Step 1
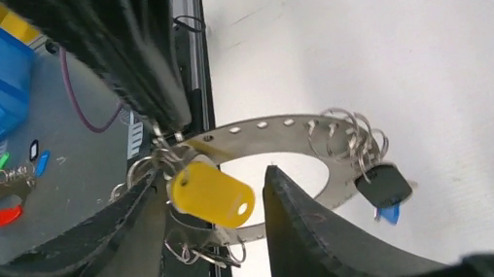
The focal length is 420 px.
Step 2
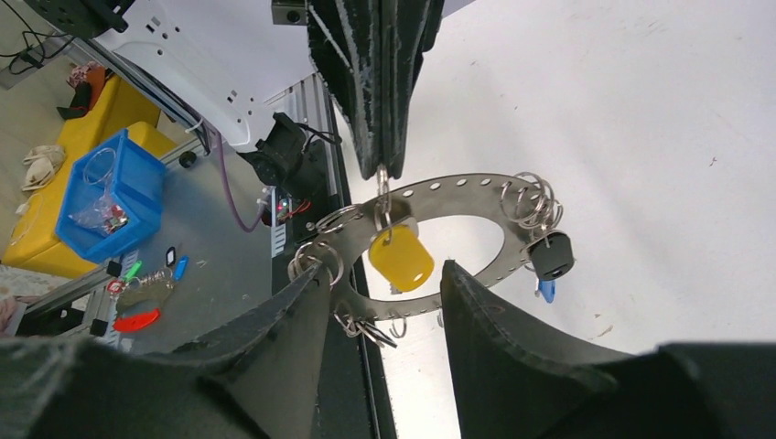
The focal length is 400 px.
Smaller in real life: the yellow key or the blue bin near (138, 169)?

The yellow key.

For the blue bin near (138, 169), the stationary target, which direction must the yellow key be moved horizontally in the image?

Left.

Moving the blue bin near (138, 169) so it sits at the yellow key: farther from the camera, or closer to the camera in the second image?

Closer.

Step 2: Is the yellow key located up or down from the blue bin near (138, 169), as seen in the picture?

Down.

